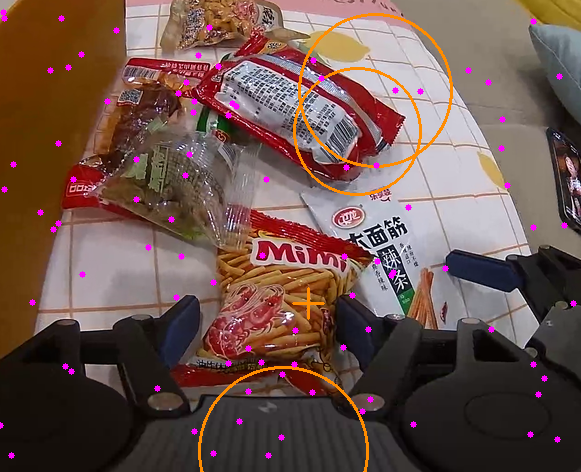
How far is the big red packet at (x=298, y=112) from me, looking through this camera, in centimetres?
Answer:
17.3
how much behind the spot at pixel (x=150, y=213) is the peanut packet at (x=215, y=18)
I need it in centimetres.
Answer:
7.1
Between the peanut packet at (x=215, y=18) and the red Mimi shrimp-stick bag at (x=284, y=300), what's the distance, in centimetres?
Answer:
22.0
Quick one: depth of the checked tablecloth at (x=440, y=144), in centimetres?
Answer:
26.1
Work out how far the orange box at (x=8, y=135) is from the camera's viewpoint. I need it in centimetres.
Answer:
9.1
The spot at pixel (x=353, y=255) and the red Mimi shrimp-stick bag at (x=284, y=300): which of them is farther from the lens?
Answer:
spot at pixel (x=353, y=255)
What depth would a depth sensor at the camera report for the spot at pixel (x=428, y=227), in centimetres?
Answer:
22.4
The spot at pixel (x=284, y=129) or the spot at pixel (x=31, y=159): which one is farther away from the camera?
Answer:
spot at pixel (x=284, y=129)
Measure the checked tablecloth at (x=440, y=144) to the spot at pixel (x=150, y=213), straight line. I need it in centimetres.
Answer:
23.1
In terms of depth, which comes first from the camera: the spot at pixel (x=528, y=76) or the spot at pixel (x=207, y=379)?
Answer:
spot at pixel (x=207, y=379)
